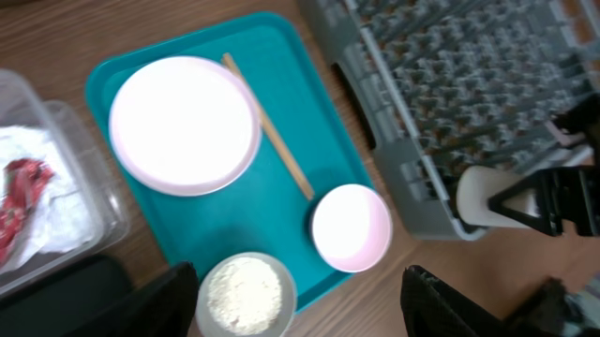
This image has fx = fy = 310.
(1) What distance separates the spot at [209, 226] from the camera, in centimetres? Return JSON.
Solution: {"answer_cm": 41.0}
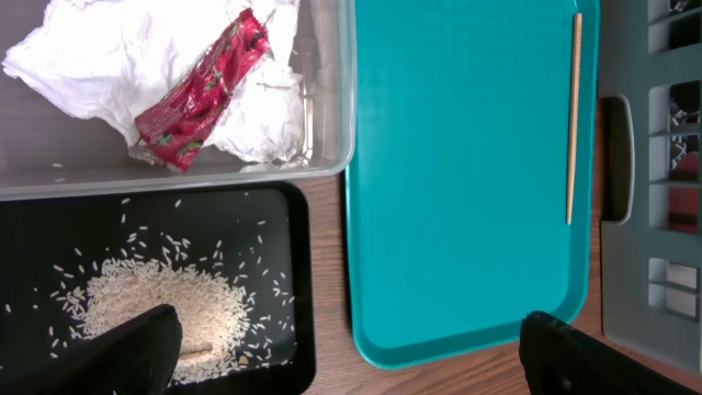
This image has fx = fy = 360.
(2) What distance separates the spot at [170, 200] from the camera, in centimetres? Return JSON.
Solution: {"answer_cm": 29.2}
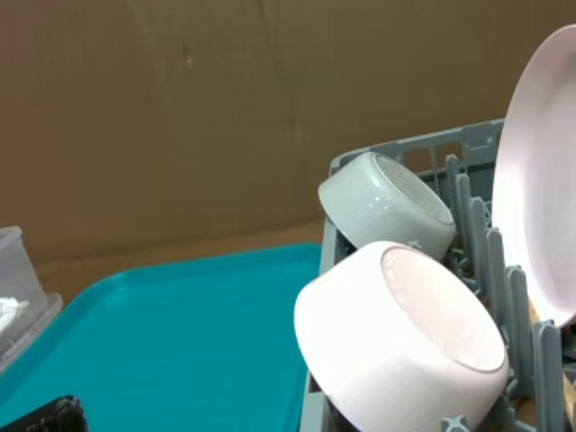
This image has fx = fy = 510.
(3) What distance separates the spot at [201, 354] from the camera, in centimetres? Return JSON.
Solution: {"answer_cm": 44.7}
